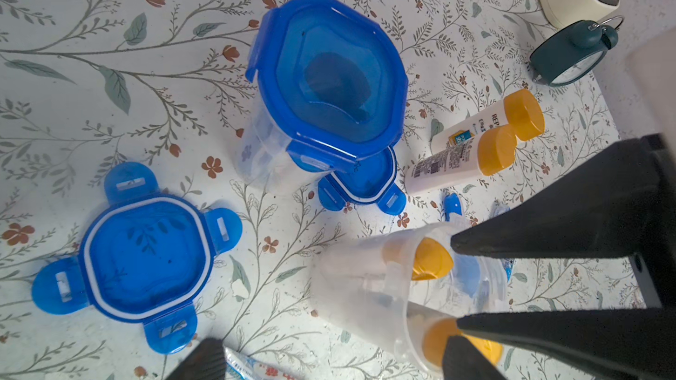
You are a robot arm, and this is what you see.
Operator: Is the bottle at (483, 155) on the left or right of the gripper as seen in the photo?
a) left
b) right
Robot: b
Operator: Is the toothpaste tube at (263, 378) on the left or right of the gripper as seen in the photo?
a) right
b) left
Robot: b
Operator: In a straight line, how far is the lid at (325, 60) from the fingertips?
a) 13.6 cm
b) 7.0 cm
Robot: a
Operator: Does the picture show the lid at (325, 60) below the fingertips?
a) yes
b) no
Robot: b
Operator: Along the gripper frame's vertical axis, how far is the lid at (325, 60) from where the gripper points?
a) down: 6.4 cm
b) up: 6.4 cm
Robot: b
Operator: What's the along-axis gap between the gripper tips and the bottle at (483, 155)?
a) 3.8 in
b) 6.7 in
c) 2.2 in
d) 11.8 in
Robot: b
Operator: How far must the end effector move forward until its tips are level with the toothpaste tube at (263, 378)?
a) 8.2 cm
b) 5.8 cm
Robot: a
